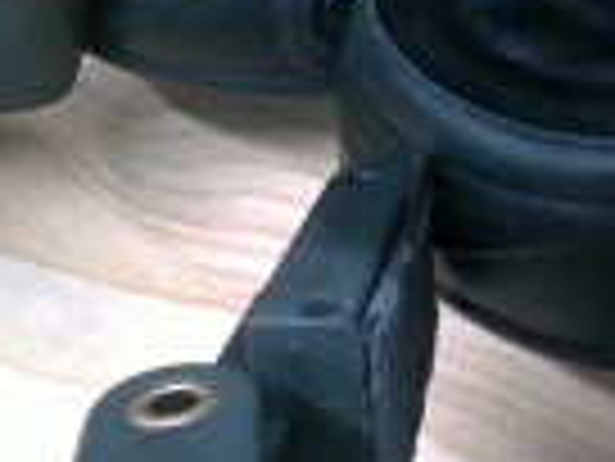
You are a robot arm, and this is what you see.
The spot at x=232, y=287 — depth (millimeters)? Tell me briefly. -> Somewhere near 155 mm.
distance camera the spot at x=472, y=183
I need it in millimeters. Tell me briefly. -> 100 mm or so.
The spot at x=146, y=292 is how far from the camera (millimeters)? Answer in a sentence. -> The spot at x=146, y=292 sits about 160 mm away.
Determine whether the spot at x=558, y=296 or the spot at x=287, y=346 is closer to the camera. Answer in a sentence. -> I'd say the spot at x=287, y=346.
Give me the depth of the spot at x=359, y=260. I need it in millimeters. Tell me briefly. -> Roughly 77 mm.
Any idea how far the spot at x=287, y=346 is from the spot at x=558, y=296 (millimeters)? Answer in a sentence. -> It's about 44 mm.
How far away does the spot at x=377, y=133 sit from the point where this was shot (millimeters)? Tell me briefly. -> Roughly 116 mm from the viewpoint.
If I drew a straight line from the spot at x=146, y=292 to the spot at x=232, y=287, how long would it be (millimeters)? Tell me briefly. -> ~13 mm
